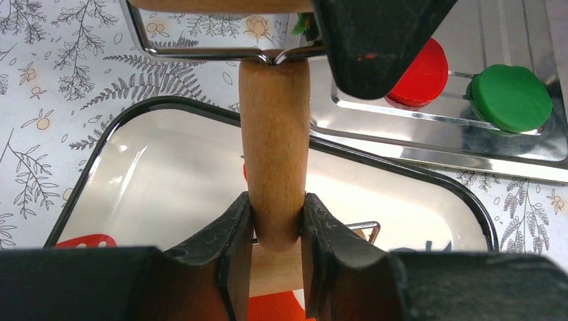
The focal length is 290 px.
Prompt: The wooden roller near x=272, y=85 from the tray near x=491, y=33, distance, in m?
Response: 0.270

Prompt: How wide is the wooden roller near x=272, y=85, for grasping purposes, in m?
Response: 0.023

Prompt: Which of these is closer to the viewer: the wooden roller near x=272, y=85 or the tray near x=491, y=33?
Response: wooden roller

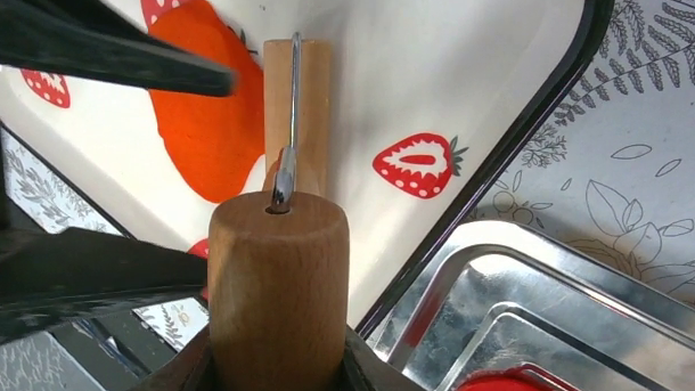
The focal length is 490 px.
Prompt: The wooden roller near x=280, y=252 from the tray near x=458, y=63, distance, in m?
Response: 0.158

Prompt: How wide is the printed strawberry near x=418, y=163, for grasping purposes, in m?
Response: 0.031

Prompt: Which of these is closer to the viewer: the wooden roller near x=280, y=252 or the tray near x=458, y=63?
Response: wooden roller

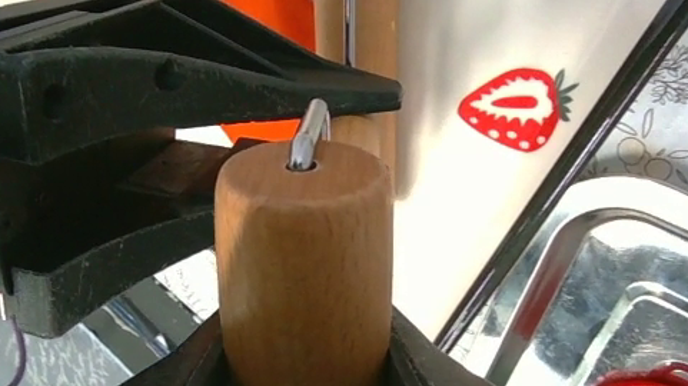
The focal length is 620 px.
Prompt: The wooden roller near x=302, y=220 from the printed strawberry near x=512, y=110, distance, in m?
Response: 0.158

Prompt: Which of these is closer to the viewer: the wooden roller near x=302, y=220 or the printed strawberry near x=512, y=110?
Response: wooden roller

